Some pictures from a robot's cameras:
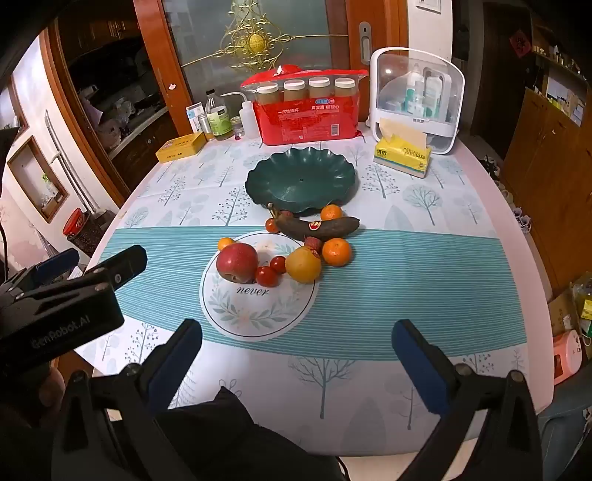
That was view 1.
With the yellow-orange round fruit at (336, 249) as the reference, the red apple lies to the left in the picture.
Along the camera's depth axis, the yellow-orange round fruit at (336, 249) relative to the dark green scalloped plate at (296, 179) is closer.
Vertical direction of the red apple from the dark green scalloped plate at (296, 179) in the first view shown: down
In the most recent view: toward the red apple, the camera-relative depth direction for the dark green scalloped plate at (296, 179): closer
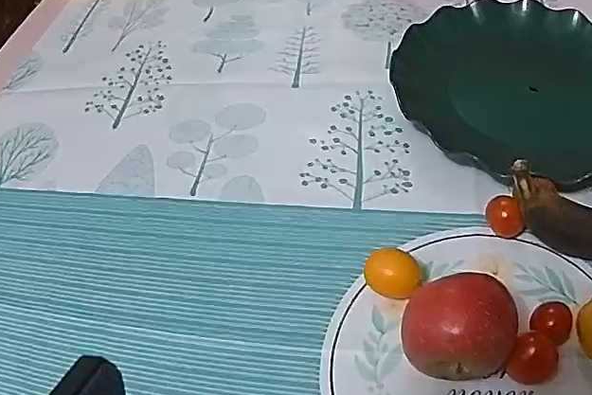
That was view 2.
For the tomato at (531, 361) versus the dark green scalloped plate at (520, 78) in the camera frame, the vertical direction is down.
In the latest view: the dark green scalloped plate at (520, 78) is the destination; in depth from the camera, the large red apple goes farther
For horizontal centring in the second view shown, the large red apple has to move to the left.
